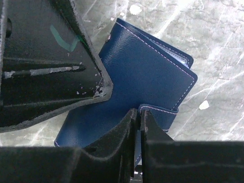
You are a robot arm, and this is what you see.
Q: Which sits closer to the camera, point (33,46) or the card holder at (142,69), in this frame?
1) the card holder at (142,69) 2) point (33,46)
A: 2
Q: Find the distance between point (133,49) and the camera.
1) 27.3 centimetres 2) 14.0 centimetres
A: 2
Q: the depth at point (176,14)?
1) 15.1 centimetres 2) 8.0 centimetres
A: 1
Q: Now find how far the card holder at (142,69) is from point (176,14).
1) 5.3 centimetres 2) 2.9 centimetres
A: 1
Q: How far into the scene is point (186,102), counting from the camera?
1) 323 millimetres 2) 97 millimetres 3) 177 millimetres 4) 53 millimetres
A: 3
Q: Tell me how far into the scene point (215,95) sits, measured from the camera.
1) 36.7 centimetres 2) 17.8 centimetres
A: 2
